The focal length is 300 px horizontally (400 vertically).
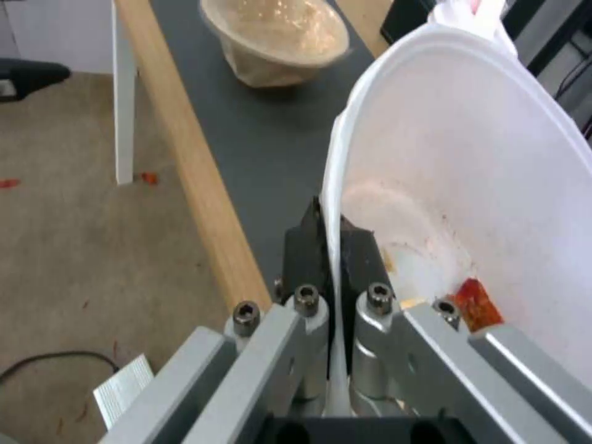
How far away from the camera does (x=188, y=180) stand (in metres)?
0.326

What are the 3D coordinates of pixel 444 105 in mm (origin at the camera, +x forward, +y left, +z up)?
(198, -98, 57)

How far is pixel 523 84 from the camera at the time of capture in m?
0.185

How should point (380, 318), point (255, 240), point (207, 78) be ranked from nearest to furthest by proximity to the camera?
point (380, 318) < point (255, 240) < point (207, 78)

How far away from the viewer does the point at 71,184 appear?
106.8 cm

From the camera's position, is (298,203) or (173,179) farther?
(173,179)

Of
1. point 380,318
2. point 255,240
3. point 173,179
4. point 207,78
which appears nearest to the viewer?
point 380,318

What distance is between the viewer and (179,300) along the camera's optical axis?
1.036 m

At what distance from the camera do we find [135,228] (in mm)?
1082

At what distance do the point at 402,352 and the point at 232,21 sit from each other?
39.9 cm

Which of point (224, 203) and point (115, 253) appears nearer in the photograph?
point (224, 203)

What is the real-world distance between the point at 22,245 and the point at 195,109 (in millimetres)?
948

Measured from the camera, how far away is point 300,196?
1.205ft

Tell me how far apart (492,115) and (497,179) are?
0.115 ft

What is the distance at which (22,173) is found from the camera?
1027 mm

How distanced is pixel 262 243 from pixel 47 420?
87.9 centimetres

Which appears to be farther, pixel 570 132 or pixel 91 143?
pixel 91 143

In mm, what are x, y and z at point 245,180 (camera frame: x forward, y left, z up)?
(350, 59, 35)

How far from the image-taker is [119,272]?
1008 millimetres

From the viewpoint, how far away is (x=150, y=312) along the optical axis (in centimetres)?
98.9

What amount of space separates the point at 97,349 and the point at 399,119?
40.44 inches

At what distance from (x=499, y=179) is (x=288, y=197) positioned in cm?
21.5

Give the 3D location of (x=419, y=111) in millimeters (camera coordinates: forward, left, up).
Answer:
(198, -82, 54)
